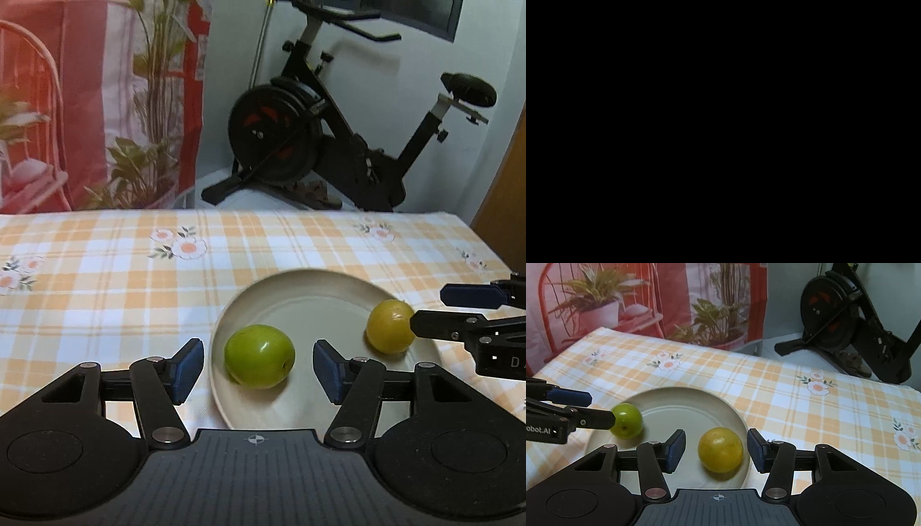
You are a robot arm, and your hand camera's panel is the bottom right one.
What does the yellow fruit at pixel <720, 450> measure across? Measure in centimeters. The span of the yellow fruit at pixel <720, 450> from edge to edge is 4.4 cm.
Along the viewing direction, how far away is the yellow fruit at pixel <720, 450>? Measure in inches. The z-distance from the camera to the yellow fruit at pixel <720, 450> is 7.4 in.
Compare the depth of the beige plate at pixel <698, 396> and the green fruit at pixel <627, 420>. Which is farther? Of the beige plate at pixel <698, 396> and the green fruit at pixel <627, 420>, the more distant from the viewpoint is the beige plate.
